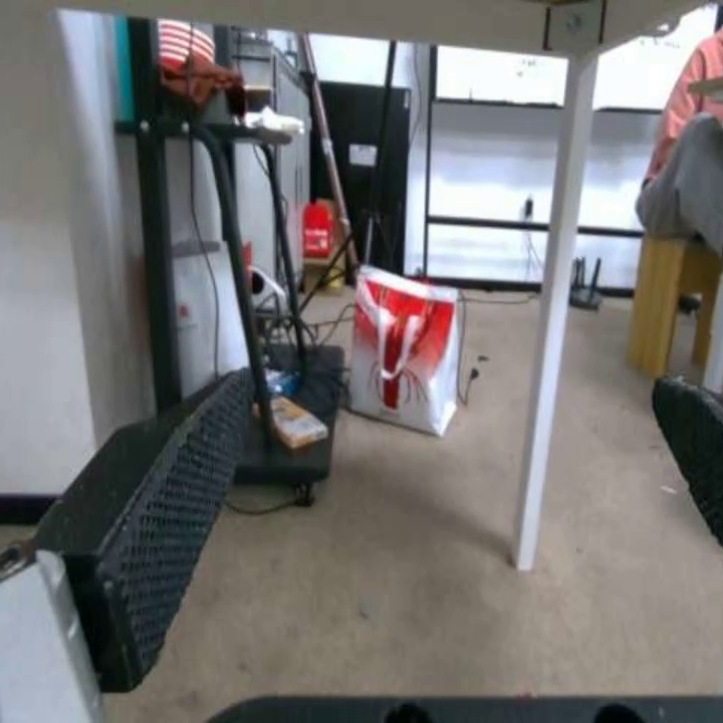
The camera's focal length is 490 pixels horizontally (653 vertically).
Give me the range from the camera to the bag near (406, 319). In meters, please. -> Roughly 1.320 m.
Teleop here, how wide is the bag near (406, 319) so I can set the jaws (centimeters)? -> Roughly 29.8 cm.
